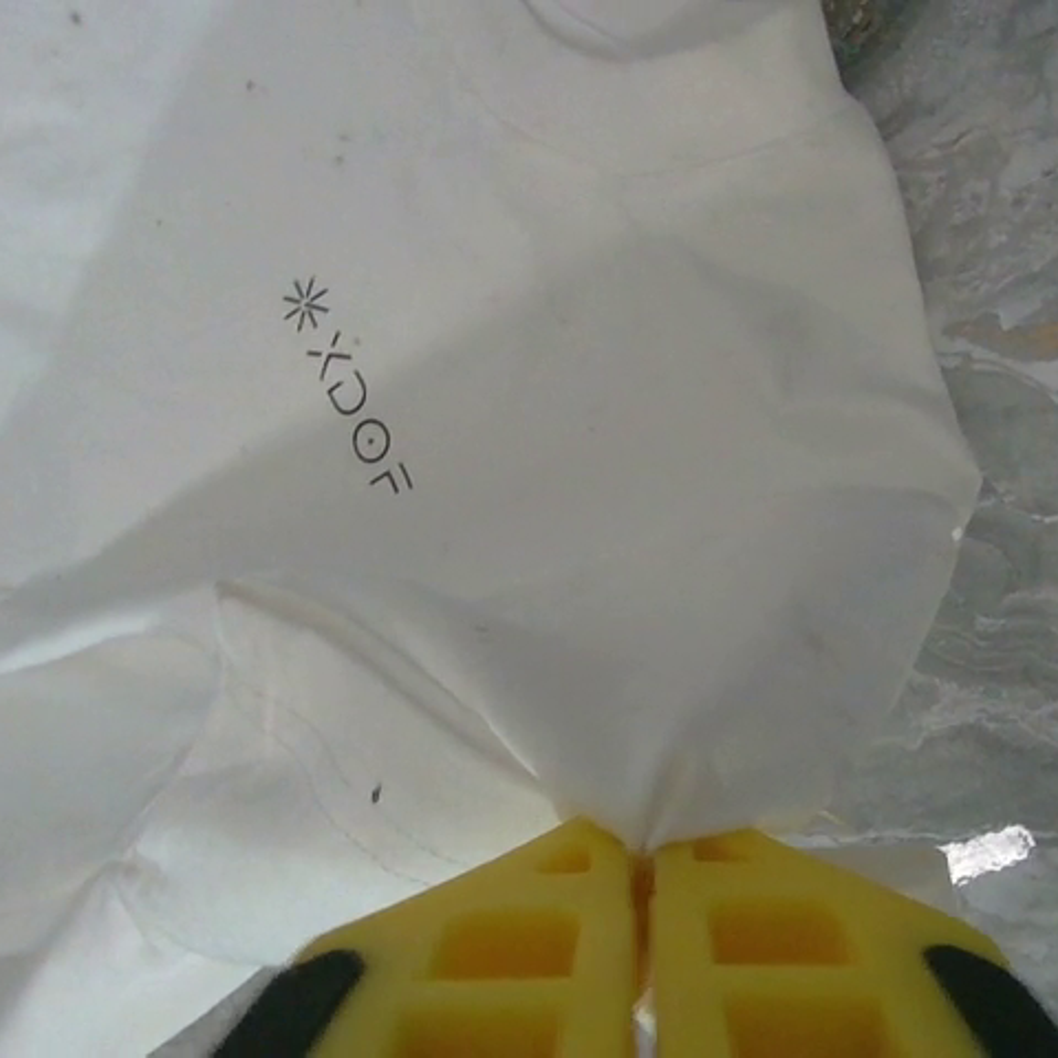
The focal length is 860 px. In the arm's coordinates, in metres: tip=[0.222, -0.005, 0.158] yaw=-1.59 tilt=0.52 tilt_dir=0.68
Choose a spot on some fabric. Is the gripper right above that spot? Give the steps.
Fabric: pixel (587, 549)
Spot straight below the gripper: (829, 634)
Offset right in the image ≈ -0.068 m
Offset up in the image ≈ 0.023 m
Image right, in the arm's axes = (cos(yaw), sin(yaw)) = (cos(-1.59), sin(-1.59)) = (-0.019, -1.000)
Image up, in the arm's axes = (-sin(yaw), cos(yaw)) = (1.000, -0.019)
Move = offset right × image right + offset up × image up = -0.068 × (-0.019, -1.000) + 0.023 × (1.000, -0.019) = (0.024, 0.068) m
Goal = tip + move = (0.222, -0.005) + (0.024, 0.068) = (0.246, 0.063) m
Distance to move = √(0.024² + 0.068²) = 0.072 m
Lined up (within 0.02 m)? 0.072 ≥ 0.02, so no
